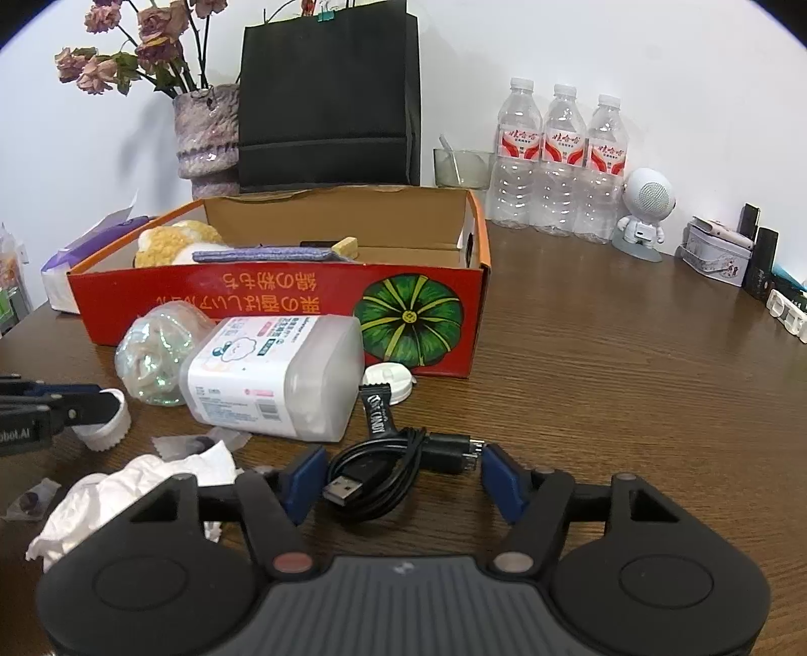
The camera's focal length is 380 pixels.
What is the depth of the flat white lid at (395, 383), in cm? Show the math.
Actual span ~ 2.8 cm
Opposite edges: (370, 366), (410, 394)
Span in pixels = sqrt((410 - 370)**2 + (394 - 366)**2) = 49 px
Distance = focal length * actual span / span in pixels = 380 * 2.8 / 49 = 21.7 cm
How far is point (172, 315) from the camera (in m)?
0.176
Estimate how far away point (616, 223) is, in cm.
46.3
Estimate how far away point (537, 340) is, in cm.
25.6
